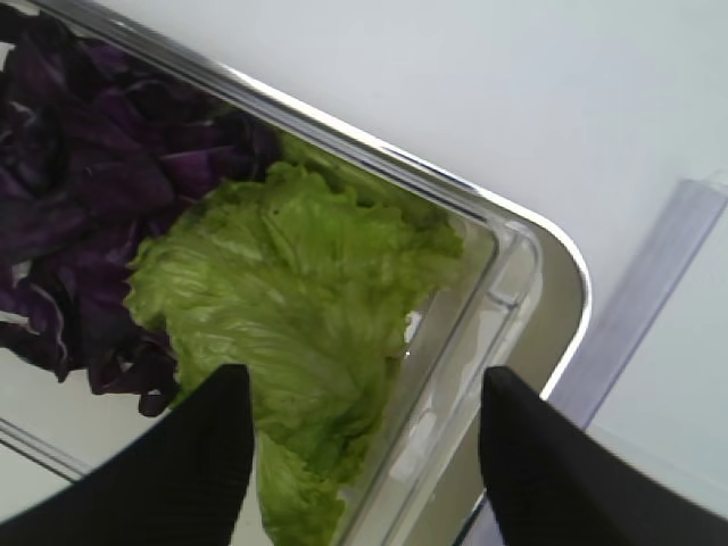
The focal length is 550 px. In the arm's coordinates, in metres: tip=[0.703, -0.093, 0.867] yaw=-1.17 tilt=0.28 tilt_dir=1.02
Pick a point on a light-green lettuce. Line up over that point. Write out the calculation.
Light-green lettuce: pixel (297, 308)
Going straight down, the gripper lands at: (391, 311)
Gap right in the image: about -0.029 m
Gap up in the image: about 0.000 m
Image right, in the arm's axes = (cos(yaw), sin(yaw)) = (cos(-1.17), sin(-1.17)) = (0.390, -0.921)
Image up, in the arm's axes = (-sin(yaw), cos(yaw)) = (0.921, 0.390)
Move = gap right * image right + gap up * image up = -0.029 * (0.390, -0.921) + 0.000 * (0.921, 0.390) = (-0.011, 0.027) m
Target = tip + move = (0.703, -0.093) + (-0.011, 0.027) = (0.692, -0.066) m
Length of the move = sqrt((-0.011)^2 + 0.027^2) = 0.029 m
Lined up already (within 0.02 m)? 0.029 >= 0.02, so no
